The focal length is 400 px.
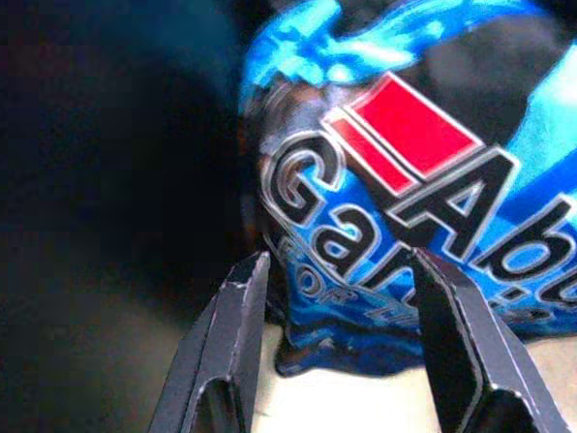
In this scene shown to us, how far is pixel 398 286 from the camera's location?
263 millimetres

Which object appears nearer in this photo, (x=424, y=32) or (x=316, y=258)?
(x=424, y=32)

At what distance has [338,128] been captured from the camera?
0.744 ft

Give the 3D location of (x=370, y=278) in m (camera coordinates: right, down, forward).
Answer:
(0.055, 0.042, 0.267)

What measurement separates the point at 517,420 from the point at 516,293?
19.5 centimetres

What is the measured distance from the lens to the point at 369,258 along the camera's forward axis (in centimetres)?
25.5

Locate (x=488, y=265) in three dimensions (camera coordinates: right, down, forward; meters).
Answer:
(0.115, 0.028, 0.226)

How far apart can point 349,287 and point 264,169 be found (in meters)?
0.104

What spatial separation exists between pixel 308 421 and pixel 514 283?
0.566 m

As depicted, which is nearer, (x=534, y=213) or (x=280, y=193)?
(x=534, y=213)

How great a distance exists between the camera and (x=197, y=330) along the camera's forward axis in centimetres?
8.1

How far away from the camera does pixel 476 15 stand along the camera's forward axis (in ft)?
0.655

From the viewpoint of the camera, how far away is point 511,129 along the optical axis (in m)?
0.189

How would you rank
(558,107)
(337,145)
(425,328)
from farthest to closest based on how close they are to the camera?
1. (337,145)
2. (558,107)
3. (425,328)

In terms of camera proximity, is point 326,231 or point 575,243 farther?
point 326,231

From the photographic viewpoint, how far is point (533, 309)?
0.795ft

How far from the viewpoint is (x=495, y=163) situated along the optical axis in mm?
196

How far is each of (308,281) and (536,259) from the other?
154mm

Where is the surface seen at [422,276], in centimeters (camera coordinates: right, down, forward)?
(3.4, 1.5, 9.9)

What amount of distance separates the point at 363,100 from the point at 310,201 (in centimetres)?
6.9

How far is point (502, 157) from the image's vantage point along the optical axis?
0.194 meters

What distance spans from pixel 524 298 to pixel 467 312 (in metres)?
0.189

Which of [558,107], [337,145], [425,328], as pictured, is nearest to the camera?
[425,328]
